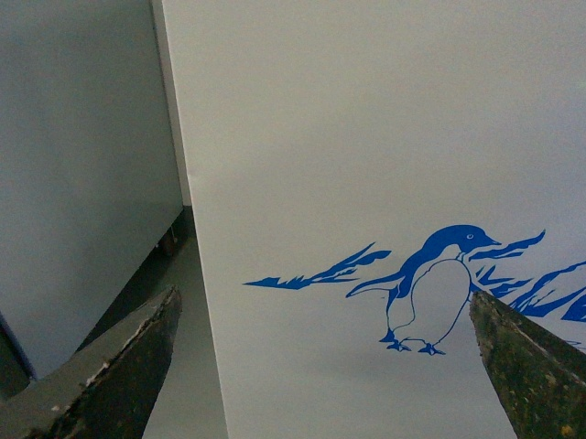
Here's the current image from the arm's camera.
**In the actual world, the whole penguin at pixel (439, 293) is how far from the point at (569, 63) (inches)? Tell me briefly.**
6.5 inches or so.

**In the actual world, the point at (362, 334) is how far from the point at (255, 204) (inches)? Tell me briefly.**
5.8 inches or so.

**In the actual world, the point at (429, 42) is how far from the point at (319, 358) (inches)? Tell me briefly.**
10.5 inches or so.

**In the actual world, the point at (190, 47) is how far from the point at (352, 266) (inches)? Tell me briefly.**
7.2 inches or so.

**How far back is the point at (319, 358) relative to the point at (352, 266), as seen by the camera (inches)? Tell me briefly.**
Around 2.4 inches deeper.

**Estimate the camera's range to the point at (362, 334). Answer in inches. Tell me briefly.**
12.3 inches.

